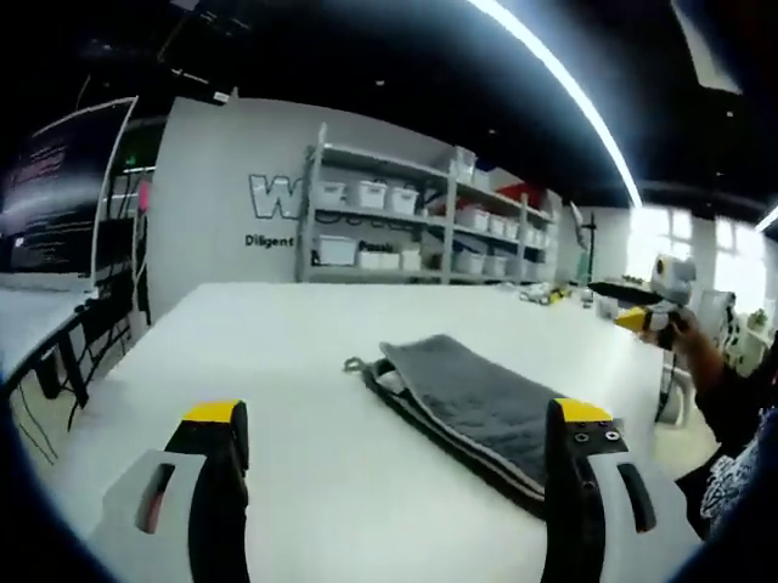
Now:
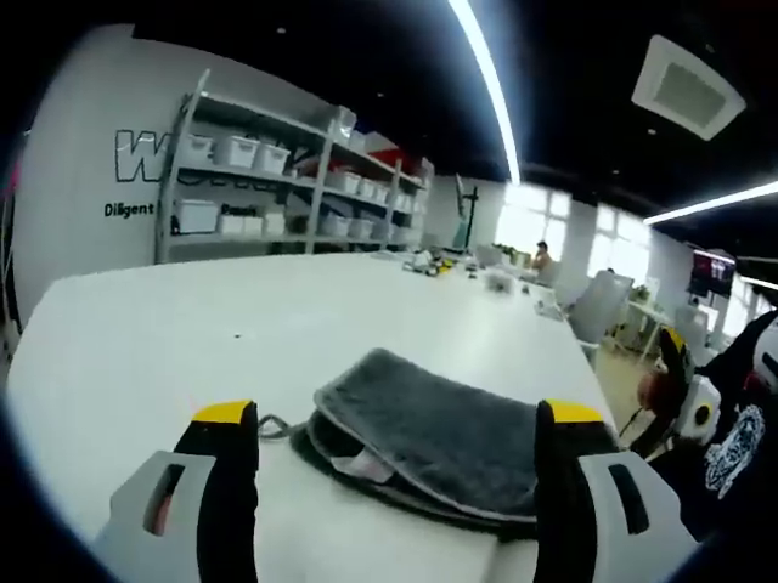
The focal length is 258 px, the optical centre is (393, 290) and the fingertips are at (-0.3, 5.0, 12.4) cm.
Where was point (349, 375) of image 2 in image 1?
[414, 344]
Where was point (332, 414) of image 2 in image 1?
[393, 361]
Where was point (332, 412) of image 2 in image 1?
[393, 359]
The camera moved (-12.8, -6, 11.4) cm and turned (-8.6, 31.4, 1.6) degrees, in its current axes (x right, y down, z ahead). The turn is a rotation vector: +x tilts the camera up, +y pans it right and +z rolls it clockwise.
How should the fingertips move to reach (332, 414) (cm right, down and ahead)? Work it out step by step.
In image 1: (393, 361)
Lens distortion: too large to triangulate
Depth ≈ 17.5 cm
Right of the camera ≈ -4.6 cm
Down from the camera ≈ 9.4 cm
Offset = (right, down, depth) − fingertips = (-4.6, 9.4, 17.5) − (-0.3, 5.0, 12.4) = (-4.3, 4.4, 5.1) cm
If I closed now, would that point be between the fingertips? no
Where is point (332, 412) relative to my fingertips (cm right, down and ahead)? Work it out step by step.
In image 1: (393, 359)
Lens distortion: too large to triangulate
Depth ≈ 18.1 cm
Right of the camera ≈ -4.8 cm
Down from the camera ≈ 9.5 cm
Offset = (right, down, depth) − fingertips = (-4.8, 9.5, 18.1) − (-0.3, 5.0, 12.4) = (-4.5, 4.5, 5.7) cm
If I closed now, would that point be between the fingertips? no
